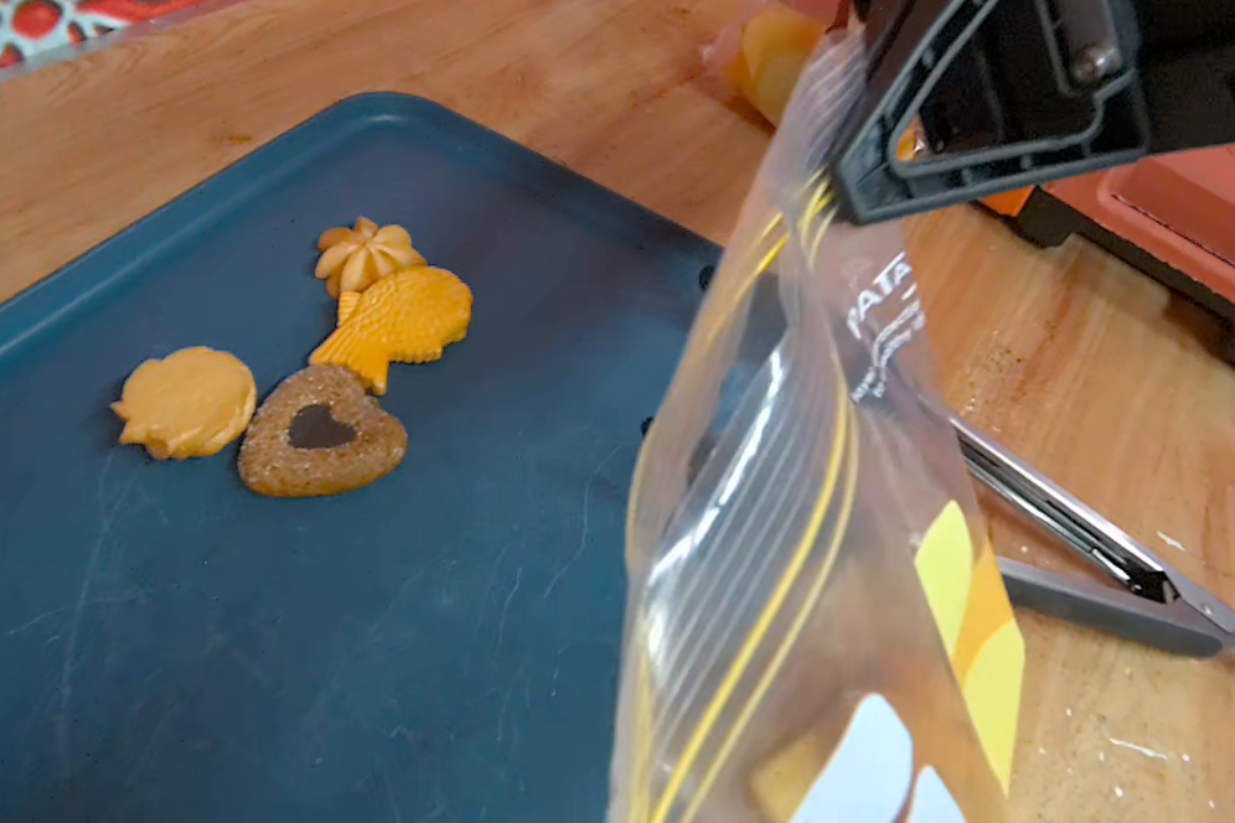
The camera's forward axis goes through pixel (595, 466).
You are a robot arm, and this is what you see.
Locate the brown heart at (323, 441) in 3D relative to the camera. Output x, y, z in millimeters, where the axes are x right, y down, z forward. -95, -3, 271
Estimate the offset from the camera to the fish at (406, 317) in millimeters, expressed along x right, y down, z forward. -77, -46, 309
